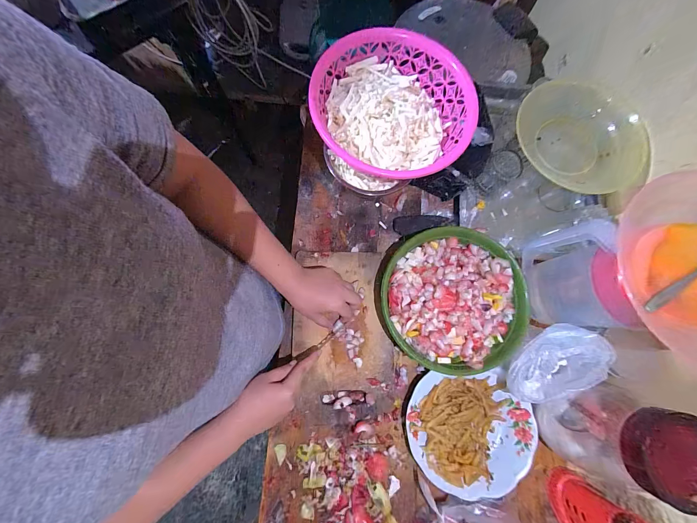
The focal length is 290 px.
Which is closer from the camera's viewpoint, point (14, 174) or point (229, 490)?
point (14, 174)

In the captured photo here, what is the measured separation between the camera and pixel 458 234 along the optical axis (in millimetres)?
518

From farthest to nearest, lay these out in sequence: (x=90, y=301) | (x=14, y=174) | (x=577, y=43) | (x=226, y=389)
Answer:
(x=577, y=43), (x=226, y=389), (x=90, y=301), (x=14, y=174)

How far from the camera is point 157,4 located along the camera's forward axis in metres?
0.99

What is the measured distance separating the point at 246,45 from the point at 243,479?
5.533 ft

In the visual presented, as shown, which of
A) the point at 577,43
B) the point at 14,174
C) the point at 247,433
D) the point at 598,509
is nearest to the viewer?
the point at 14,174

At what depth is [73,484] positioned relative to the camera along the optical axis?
0.17 m

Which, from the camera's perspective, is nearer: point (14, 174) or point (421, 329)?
point (14, 174)

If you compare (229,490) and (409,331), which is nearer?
(409,331)

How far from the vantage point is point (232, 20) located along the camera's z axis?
1.08 meters

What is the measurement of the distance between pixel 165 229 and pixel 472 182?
0.53 metres

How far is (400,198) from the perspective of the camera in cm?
60.9

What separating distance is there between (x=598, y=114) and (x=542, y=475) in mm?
642

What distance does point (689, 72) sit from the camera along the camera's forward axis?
0.50 meters

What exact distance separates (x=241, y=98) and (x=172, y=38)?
1.095 ft

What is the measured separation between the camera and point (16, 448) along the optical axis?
15.6cm

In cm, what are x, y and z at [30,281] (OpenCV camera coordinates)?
(-17.2, 1.1, 15.9)

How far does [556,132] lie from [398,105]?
0.31m

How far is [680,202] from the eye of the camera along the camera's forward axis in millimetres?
361

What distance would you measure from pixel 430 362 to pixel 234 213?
0.37 m

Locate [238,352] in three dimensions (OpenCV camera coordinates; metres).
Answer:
(-0.134, 0.110, 0.354)

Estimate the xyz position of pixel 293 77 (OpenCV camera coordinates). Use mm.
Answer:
(-249, -829, 1321)

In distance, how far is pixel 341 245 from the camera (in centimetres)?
57.7
